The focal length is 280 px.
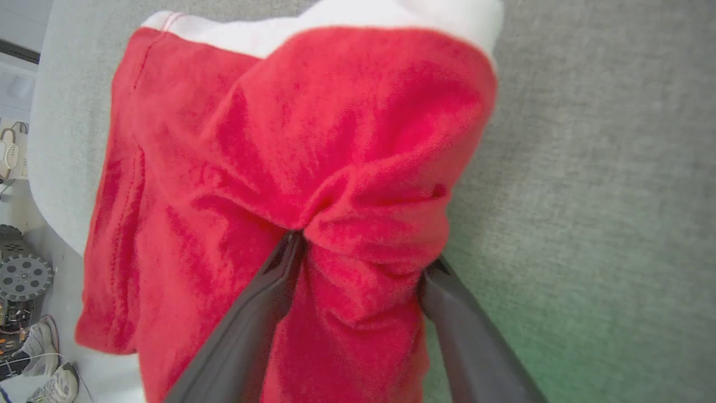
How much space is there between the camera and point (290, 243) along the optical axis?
97 mm

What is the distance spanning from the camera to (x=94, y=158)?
0.18 meters

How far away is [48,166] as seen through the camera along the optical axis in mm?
233

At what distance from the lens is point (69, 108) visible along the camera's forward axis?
0.694 ft

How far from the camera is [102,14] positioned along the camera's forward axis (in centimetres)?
19.4

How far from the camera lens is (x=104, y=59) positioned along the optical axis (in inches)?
7.17

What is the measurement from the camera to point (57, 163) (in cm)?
22.0

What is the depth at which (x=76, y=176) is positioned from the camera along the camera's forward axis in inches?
7.74

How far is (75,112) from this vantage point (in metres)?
0.20
